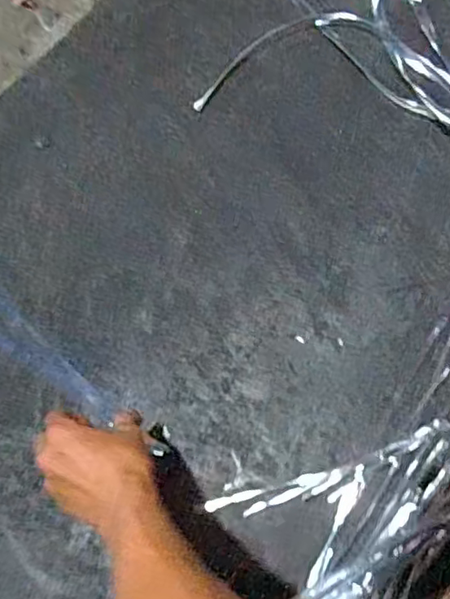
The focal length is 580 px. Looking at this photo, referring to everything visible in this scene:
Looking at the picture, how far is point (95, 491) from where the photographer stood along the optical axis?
1.502 ft

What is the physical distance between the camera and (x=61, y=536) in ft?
1.976

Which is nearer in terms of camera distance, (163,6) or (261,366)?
(261,366)

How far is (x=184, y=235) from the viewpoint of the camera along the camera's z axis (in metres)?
0.726

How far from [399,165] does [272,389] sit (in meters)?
0.320

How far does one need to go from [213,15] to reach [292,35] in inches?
4.60

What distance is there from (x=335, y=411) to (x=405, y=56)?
463 millimetres

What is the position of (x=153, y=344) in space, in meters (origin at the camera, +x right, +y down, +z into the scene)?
(-0.075, 0.055, 0.677)

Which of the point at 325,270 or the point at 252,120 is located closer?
the point at 325,270

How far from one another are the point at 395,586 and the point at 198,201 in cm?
49.3

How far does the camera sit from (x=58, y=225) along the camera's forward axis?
2.434ft

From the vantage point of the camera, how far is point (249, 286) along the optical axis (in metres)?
0.690

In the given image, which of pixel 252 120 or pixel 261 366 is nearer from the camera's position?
pixel 261 366

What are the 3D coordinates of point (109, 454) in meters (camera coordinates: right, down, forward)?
(-0.087, 0.125, 0.466)

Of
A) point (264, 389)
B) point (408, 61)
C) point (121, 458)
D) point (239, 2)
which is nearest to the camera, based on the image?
point (121, 458)

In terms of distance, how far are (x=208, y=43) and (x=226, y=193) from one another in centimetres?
22.2

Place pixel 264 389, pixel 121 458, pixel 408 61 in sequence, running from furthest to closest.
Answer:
1. pixel 408 61
2. pixel 264 389
3. pixel 121 458

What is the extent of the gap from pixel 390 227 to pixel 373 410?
225 mm

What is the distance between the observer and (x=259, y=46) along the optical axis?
786mm

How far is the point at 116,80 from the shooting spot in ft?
2.666

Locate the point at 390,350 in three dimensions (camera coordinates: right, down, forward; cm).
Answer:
(19.3, 6.1, 64.3)

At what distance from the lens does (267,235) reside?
71.0 centimetres

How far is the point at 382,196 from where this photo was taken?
700 mm
